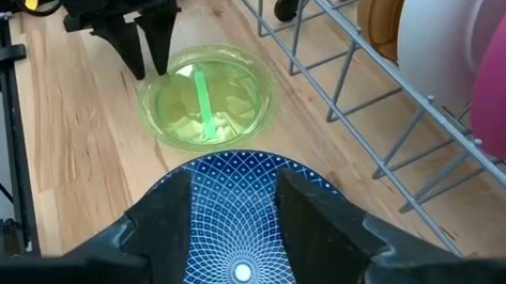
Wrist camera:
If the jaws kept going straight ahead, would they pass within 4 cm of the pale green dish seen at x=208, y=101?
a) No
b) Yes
a
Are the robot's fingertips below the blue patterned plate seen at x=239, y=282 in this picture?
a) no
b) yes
a
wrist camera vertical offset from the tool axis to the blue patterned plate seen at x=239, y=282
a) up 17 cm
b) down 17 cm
b
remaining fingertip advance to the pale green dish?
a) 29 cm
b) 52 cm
a
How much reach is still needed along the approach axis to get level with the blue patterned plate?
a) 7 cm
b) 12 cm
b
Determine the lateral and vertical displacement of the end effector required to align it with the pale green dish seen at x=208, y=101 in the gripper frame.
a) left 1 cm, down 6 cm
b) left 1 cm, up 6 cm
a
